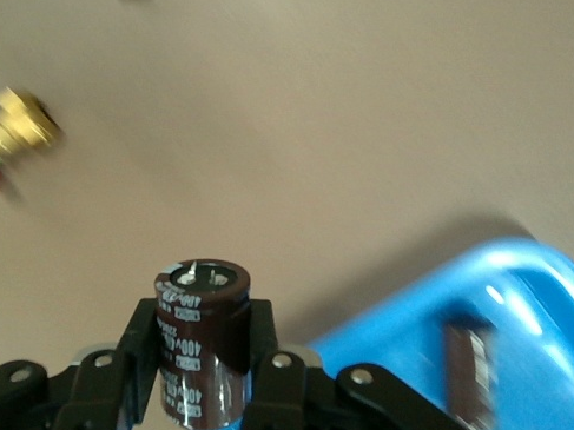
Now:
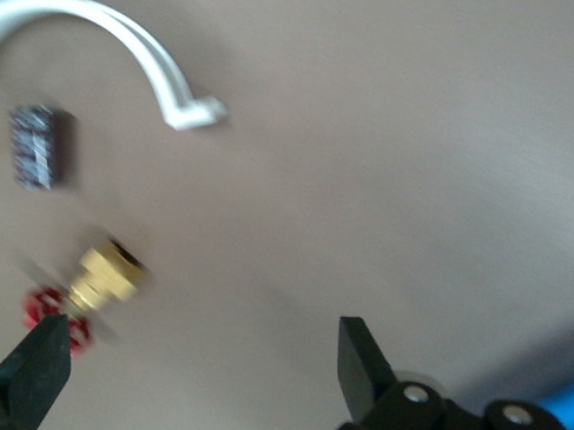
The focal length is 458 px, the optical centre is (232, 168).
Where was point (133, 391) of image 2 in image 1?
[31, 264]
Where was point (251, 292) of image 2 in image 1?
[148, 160]
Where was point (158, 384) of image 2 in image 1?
[54, 257]
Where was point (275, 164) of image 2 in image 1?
[179, 32]
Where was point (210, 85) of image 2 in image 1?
out of view
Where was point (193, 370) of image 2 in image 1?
[88, 243]
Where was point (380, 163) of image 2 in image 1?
[267, 34]
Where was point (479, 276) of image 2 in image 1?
[352, 153]
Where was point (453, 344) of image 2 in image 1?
[328, 228]
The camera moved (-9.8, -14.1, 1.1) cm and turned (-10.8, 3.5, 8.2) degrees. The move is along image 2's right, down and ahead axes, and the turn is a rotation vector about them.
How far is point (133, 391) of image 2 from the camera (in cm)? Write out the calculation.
Match in image 1: (31, 264)
Lens distortion: small
With the camera's turn undone = (31, 264) rotated by (10.8, -3.5, -8.2) degrees = (13, 207)
Parallax in y = 207 - 391 = -184 px
Pixels from centre = 207 - 168 = 39 px
Depth = (focal length * move down - pixels from centre * move ahead) / parallax = (458 * (-14.1) - 39 * 1.1) / (-184) = (-6457.8 - 42.9) / (-184) = -6500.7 / (-184) = 35.3 cm
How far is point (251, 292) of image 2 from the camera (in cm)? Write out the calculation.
Match in image 1: (148, 160)
Lens distortion: small
With the camera's turn undone = (148, 160) rotated by (10.8, -3.5, -8.2) degrees = (110, 87)
Parallax in y = 87 - 292 = -205 px
Pixels from centre = 87 - 168 = -81 px
Depth = (focal length * move down - pixels from centre * move ahead) / parallax = (458 * (-14.1) - (-81) * 1.1) / (-205) = (-6457.8 - (-89.1)) / (-205) = -6368.7 / (-205) = 31.1 cm
